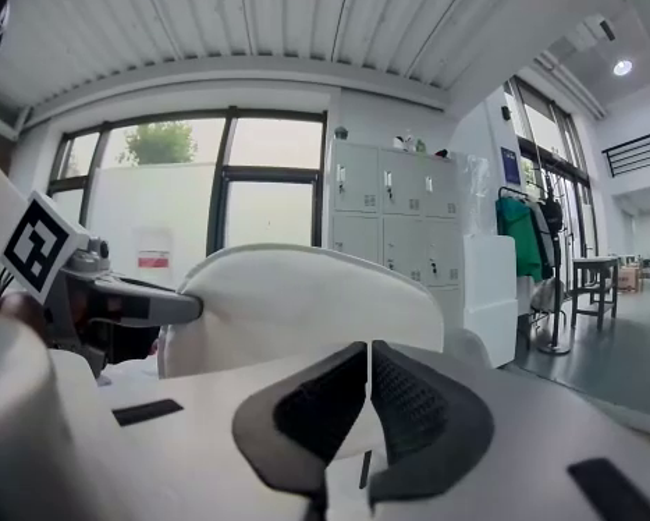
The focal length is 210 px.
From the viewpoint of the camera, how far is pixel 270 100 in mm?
1729

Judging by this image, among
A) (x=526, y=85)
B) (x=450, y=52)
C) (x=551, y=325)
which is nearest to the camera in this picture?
(x=450, y=52)

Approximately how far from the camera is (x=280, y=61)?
1447 millimetres

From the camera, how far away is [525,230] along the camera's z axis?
1.392 meters

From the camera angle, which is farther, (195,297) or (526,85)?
(526,85)

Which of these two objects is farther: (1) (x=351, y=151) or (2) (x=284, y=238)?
(2) (x=284, y=238)

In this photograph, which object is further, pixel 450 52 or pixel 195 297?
pixel 450 52

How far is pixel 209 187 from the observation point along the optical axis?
5.946 ft

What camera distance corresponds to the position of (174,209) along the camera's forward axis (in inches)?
70.54

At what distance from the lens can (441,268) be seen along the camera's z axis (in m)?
1.229

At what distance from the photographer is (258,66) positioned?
1.435 meters

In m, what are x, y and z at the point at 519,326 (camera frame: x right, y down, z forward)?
(2.216, 0.863, 1.795)

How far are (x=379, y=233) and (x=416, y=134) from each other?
127.9 centimetres

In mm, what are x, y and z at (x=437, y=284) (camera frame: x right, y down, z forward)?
(713, 171, 1227)

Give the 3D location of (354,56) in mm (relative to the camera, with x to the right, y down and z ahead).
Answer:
(173, -1844, 1404)

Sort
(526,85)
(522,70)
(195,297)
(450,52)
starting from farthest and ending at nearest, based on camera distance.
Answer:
(526,85), (522,70), (450,52), (195,297)

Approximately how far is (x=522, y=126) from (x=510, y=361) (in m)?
3.730

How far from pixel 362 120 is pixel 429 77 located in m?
0.903

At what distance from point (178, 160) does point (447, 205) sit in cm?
242.2

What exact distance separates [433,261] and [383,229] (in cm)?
39.7

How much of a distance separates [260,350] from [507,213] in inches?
88.32

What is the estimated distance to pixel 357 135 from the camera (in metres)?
1.637

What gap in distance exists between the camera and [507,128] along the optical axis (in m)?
1.776
